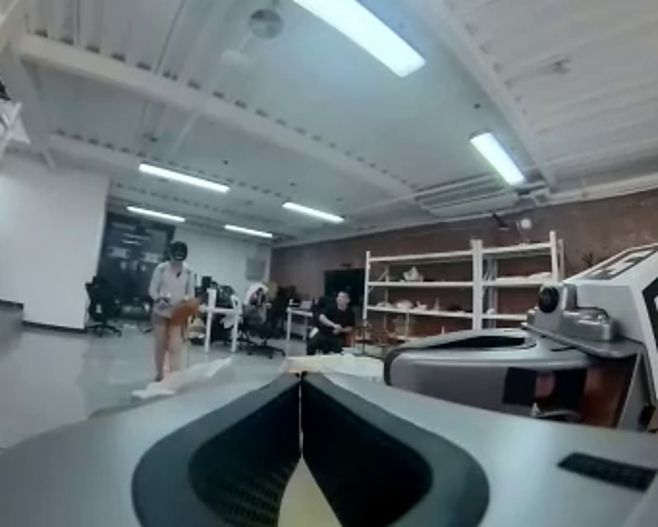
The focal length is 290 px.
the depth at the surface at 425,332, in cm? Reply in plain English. The surface at 425,332 is at a depth of 465.3 cm.
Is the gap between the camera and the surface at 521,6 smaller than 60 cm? nope
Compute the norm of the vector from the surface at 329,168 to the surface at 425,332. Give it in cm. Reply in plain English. The distance of the surface at 329,168 from the surface at 425,332 is about 300.0 cm.
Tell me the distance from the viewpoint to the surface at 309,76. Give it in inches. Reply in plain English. The distance from the camera to the surface at 309,76 is 88.4 in.
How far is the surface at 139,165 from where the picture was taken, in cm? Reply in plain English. The surface at 139,165 appears at a camera distance of 320.4 cm.
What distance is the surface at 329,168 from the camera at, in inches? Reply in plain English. The distance between the lens and the surface at 329,168 is 162.7 in.
